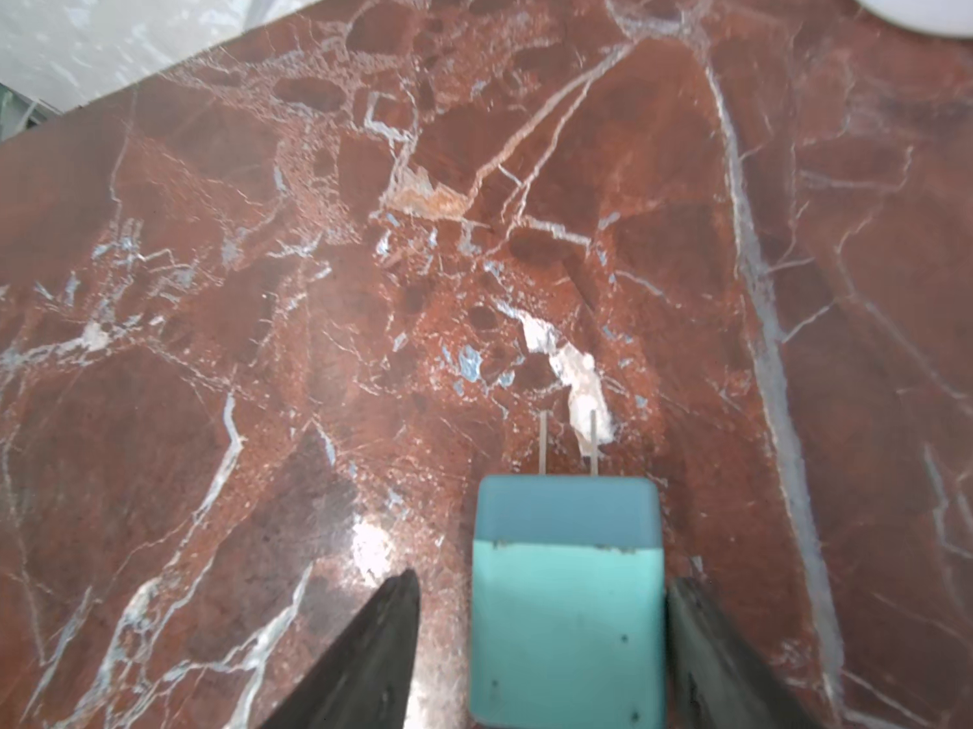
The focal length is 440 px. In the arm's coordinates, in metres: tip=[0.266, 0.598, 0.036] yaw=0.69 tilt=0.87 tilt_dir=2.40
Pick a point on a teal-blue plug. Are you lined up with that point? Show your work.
Teal-blue plug: pixel (566, 600)
Spot straight below the gripper: (539, 595)
Offset right in the picture ≈ 0.006 m
Offset up in the picture ≈ 0.000 m
Picture right, in the arm's axes = (cos(yaw), sin(yaw)) = (cos(0.69), sin(0.69)) = (0.771, 0.637)
Picture up, in the arm's axes = (-sin(yaw), cos(yaw)) = (-0.637, 0.771)
Move = offset right * picture right + offset up * picture up = 0.006 * (0.771, 0.637) + 0.000 * (-0.637, 0.771) = (0.005, 0.004) m
New position = tip + move = (0.266, 0.598) + (0.005, 0.004) = (0.271, 0.602) m
Length of the move = sqrt(0.005^2 + 0.004^2) = 0.006 m
Lined up (within 0.02 m)? 0.006 < 0.02, so yes
